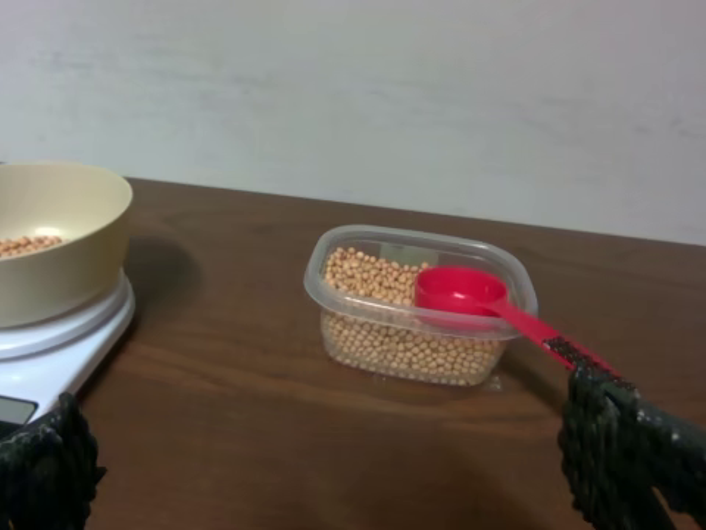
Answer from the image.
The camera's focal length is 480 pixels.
### farther from camera: the point at (274,261) or the point at (184,324)?
Options: the point at (274,261) | the point at (184,324)
the point at (274,261)

### farther from camera: the point at (259,468) or the point at (187,165)?
Options: the point at (187,165) | the point at (259,468)
the point at (187,165)

### farther from camera: the point at (256,255) or the point at (539,370)?
Options: the point at (539,370) | the point at (256,255)
the point at (256,255)

### Estimate, in the real 3D scene, the distance from the point at (274,261) to the point at (677,320).
Options: 13.7cm | 27.3cm | 19.3cm | 38.5cm
38.5cm

### Estimate how far from the lens the point at (677,320) is.
Options: 10.0cm | 46.7cm | 21.6cm | 101.1cm
46.7cm

### Find the real distance, not the image one, between the point at (259,468) and the point at (256,255).
Options: 96.6cm | 49.3cm | 25.2cm
25.2cm

### Straight-line distance, the point at (539,370) to the point at (184,324)?
Options: 155.2cm | 28.3cm | 88.0cm | 49.9cm
28.3cm

